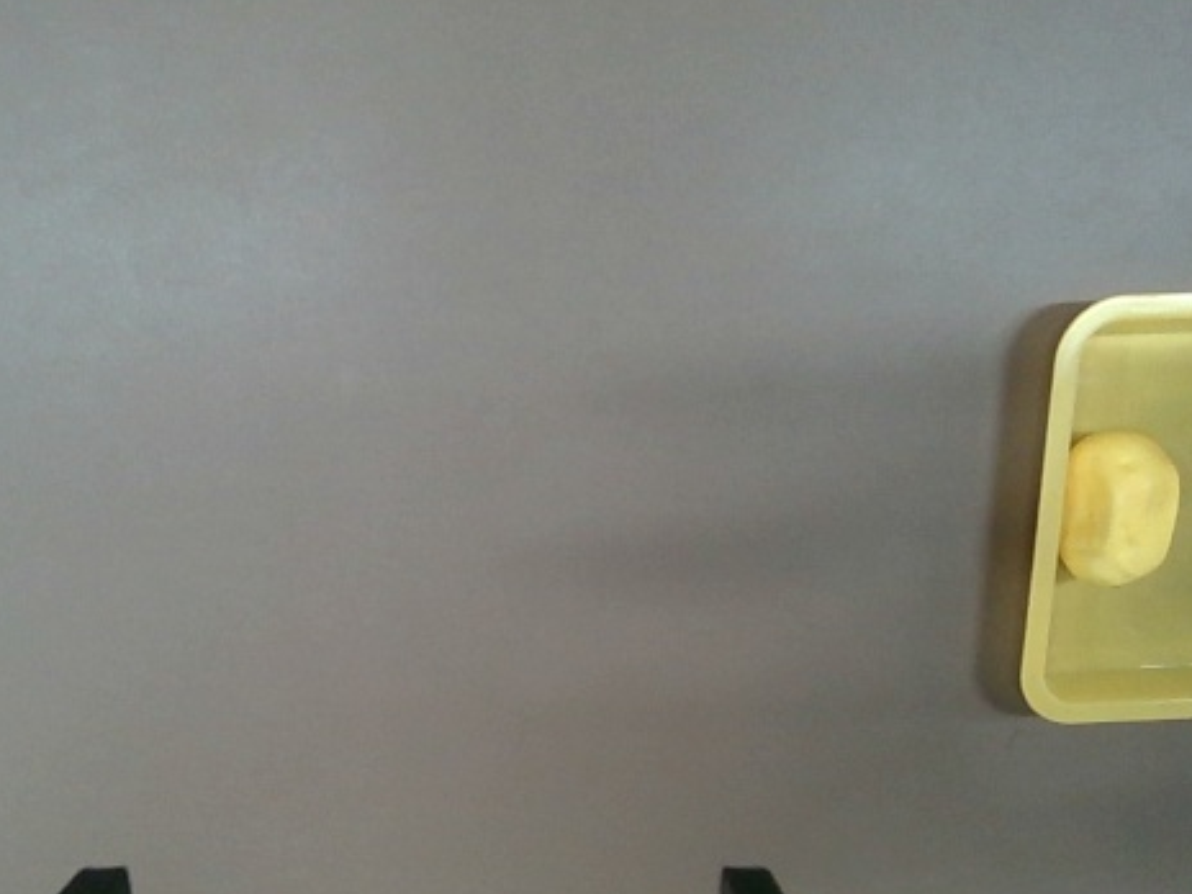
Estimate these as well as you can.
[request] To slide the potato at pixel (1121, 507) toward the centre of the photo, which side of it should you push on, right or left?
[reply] right
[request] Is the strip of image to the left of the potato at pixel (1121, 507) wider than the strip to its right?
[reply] yes
